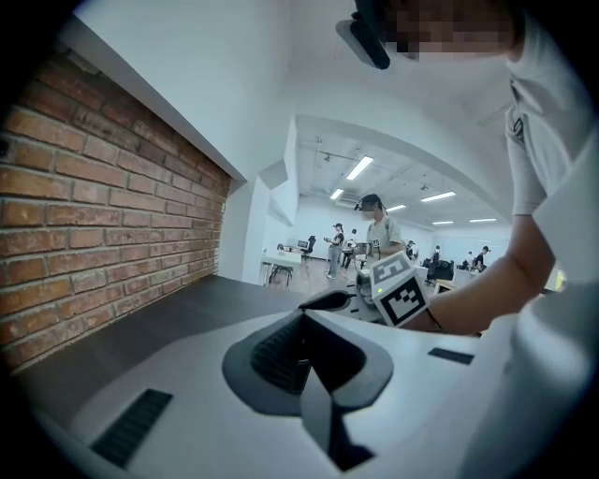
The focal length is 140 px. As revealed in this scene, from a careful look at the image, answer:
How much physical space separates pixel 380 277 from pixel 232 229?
95.6 centimetres

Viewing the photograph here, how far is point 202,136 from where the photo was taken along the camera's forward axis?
39.8 cm

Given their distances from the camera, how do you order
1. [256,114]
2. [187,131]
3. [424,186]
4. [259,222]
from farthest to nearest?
1. [424,186]
2. [259,222]
3. [256,114]
4. [187,131]

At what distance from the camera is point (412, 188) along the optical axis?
313.9 cm

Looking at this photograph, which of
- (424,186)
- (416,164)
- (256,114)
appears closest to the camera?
(256,114)

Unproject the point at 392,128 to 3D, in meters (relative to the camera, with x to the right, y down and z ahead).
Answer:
(0.863, -1.036, 0.969)

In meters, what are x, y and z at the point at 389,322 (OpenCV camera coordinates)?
(0.114, 0.105, 0.146)

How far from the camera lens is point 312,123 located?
1.076 metres

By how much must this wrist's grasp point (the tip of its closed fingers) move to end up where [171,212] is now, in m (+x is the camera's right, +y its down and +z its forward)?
(-0.550, -0.169, 0.365)

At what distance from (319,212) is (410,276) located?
14.300ft

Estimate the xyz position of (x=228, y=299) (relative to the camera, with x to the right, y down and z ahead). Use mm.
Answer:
(-343, 292, 616)

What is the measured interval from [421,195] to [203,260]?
16.336ft

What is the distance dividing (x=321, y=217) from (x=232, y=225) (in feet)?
12.108

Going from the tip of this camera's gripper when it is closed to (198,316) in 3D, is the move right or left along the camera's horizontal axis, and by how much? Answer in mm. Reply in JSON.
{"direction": "left", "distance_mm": 391}

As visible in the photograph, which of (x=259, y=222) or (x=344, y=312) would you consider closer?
(x=344, y=312)

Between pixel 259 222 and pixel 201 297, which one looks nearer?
pixel 201 297

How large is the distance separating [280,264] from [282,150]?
133.0cm

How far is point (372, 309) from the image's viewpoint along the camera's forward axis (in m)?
0.169

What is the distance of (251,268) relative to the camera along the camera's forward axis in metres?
1.107

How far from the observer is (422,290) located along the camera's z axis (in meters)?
0.138

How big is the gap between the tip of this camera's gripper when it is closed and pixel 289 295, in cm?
77.5

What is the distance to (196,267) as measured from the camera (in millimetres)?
691

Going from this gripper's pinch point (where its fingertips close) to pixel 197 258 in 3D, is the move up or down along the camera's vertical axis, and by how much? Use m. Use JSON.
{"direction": "down", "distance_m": 0.054}

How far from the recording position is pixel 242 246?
93.4 cm

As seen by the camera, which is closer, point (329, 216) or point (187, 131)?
point (187, 131)

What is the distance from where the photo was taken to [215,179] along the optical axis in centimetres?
74.1

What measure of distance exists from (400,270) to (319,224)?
429.5 cm
